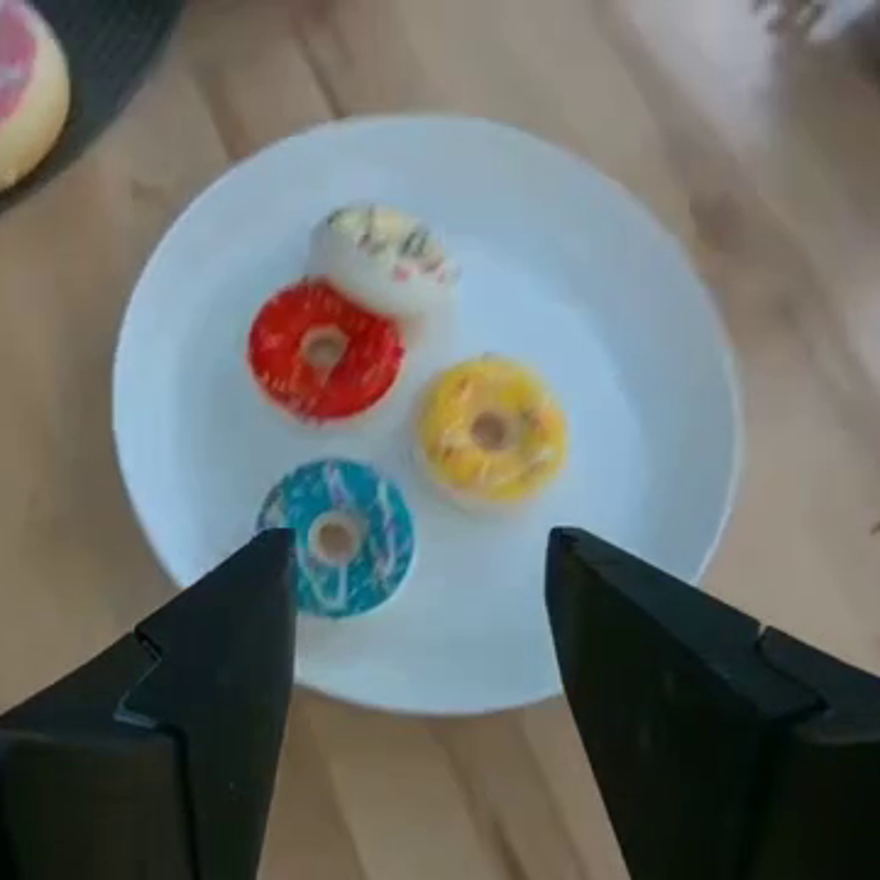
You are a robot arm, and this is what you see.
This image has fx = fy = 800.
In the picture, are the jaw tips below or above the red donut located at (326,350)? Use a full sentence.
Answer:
The jaw tips appear below the red donut located at (326,350) in the picture.
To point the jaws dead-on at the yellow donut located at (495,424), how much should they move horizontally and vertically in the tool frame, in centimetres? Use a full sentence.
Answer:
Aligning the claw with the yellow donut located at (495,424) in gripper coordinates takes 3.0 cm to the right and 2.8 cm down.
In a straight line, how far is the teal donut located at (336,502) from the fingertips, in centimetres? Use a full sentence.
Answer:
The distance from the fingertips to the teal donut located at (336,502) is 12.9 cm.
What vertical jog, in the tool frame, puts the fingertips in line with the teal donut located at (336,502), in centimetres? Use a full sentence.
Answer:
The up/down offset of the teal donut located at (336,502) from the tool axis, in the gripper frame, is 4.5 cm down.
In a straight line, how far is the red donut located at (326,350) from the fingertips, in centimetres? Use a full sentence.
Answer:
The distance from the fingertips to the red donut located at (326,350) is 15.5 cm.
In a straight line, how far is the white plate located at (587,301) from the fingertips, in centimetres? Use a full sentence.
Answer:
The distance from the fingertips to the white plate located at (587,301) is 19.6 cm.
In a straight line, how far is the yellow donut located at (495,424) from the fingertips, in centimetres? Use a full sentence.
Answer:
The distance from the fingertips to the yellow donut located at (495,424) is 14.8 cm.
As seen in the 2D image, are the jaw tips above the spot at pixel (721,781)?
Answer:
Yes.
